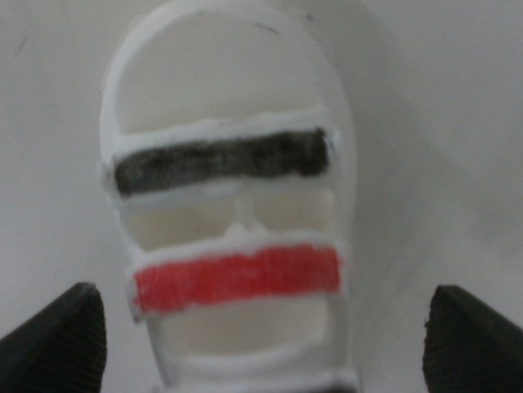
**Question:** gap between jaw tips and the white shoe at (228, 193)?
**Answer:** 4.3 centimetres

